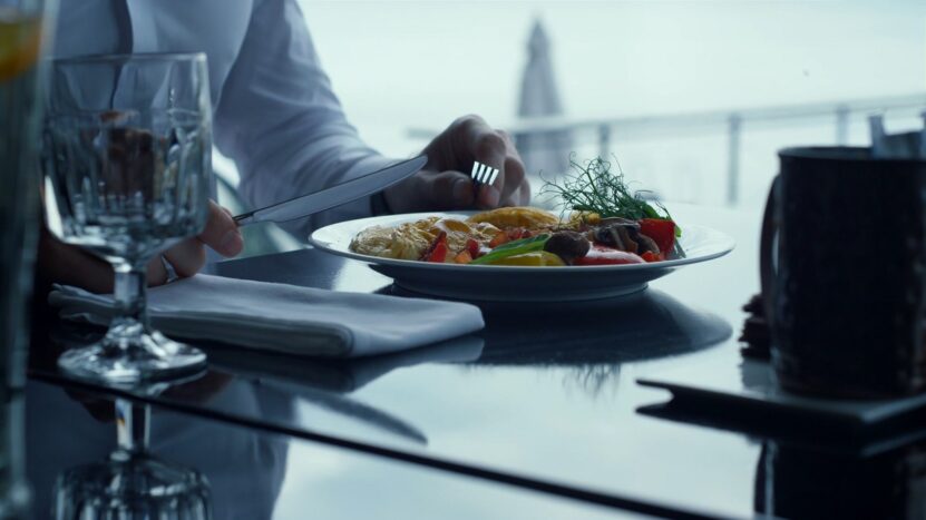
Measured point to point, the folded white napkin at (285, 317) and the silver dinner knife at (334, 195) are 0.231 m apart.
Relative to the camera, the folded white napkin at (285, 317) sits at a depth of 0.951 m.
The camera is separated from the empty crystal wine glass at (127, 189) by 0.878 m.
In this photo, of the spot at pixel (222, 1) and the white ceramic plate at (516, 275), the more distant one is the spot at pixel (222, 1).
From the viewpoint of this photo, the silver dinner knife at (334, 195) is 1.170 m away.
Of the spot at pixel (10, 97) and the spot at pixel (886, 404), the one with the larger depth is the spot at pixel (886, 404).
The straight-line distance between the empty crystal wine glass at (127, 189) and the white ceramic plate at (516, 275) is 0.256 m.
